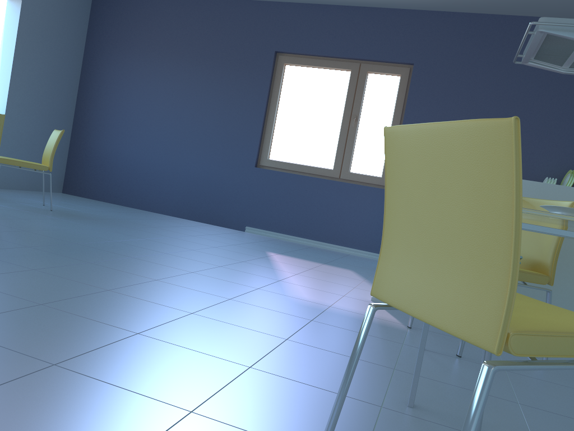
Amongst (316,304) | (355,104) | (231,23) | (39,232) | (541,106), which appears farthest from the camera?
(231,23)

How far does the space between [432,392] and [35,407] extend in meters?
1.09

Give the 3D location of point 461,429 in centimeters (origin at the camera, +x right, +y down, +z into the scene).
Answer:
(45, 55, 129)

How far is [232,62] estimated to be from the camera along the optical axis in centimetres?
549

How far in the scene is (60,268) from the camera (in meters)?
2.25

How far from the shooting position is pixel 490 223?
806mm

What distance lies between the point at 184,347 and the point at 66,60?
5391 mm

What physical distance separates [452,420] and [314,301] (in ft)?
4.05

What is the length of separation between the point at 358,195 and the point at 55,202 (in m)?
3.03

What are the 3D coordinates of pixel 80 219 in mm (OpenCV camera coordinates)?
(-1669, 34, 4027)

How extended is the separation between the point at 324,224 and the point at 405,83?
1.63m

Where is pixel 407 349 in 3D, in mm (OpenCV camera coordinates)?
(471, 524, 1947)

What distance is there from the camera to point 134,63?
588 cm

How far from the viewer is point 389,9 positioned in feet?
16.3

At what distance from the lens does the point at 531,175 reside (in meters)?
4.57

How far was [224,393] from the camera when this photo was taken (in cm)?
125

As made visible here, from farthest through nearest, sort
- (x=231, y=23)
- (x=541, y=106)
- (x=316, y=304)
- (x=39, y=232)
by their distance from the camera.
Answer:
(x=231, y=23)
(x=541, y=106)
(x=39, y=232)
(x=316, y=304)

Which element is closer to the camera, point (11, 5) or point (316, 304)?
point (316, 304)

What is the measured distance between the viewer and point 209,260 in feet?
10.4

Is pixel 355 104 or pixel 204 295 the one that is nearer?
pixel 204 295

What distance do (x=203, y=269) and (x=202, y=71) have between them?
3.39 metres

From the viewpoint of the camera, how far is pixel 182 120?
18.6 ft

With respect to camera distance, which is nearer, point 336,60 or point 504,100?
point 504,100
